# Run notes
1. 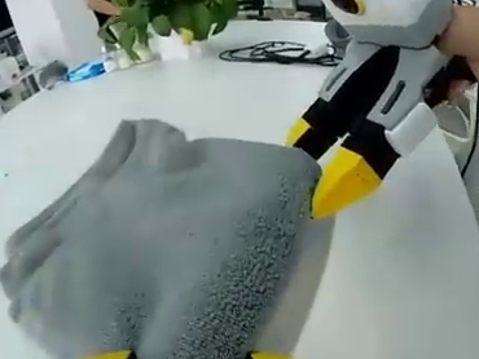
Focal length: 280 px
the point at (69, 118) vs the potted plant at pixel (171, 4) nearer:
the point at (69, 118)
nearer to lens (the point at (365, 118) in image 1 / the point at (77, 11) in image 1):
the point at (365, 118) in image 1
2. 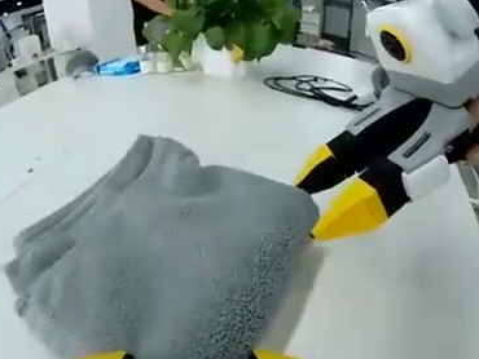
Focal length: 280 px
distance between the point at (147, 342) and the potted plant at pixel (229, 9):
630 mm
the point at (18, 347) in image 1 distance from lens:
117 mm
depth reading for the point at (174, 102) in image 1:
416 mm
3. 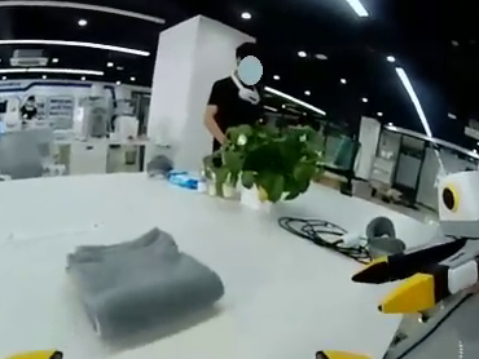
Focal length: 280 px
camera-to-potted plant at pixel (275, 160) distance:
826 mm
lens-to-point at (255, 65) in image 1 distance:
562 mm
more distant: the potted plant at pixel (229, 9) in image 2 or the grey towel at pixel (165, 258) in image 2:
the potted plant
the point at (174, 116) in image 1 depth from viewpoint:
369 mm
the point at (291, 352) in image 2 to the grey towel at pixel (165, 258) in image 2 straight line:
101 mm
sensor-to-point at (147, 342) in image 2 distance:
103 mm
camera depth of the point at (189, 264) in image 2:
147 mm
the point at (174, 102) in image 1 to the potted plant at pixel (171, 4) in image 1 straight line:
321 mm
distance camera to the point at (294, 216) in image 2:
188 mm
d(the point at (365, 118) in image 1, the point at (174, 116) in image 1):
279 mm
